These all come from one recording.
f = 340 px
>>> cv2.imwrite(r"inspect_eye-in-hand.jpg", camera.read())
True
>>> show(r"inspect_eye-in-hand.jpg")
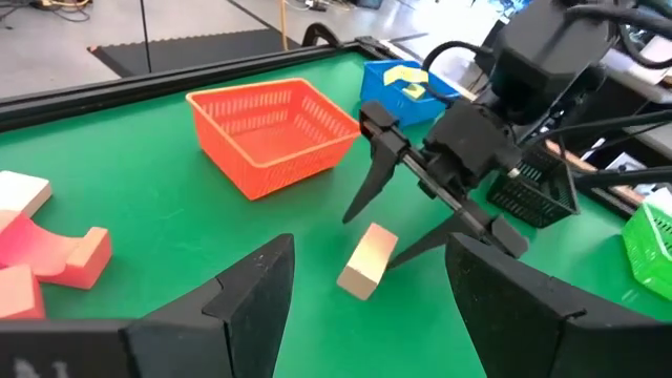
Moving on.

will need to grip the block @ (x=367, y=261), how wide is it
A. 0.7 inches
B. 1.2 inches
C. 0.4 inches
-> B
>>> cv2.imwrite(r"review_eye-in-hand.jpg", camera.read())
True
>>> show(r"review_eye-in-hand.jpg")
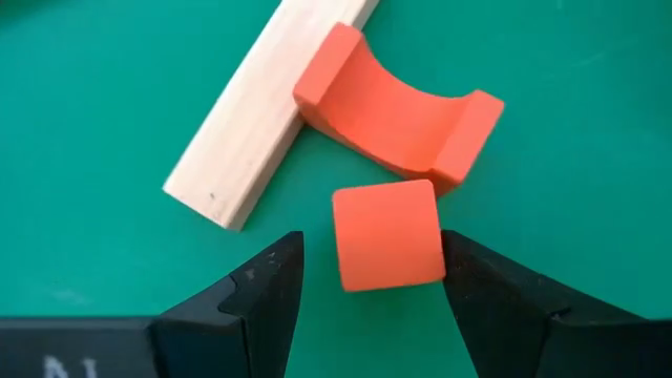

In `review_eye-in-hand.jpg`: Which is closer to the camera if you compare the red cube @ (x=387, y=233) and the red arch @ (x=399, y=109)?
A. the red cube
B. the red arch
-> A
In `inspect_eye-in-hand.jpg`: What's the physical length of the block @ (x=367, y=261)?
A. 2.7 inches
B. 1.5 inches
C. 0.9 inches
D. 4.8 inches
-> A
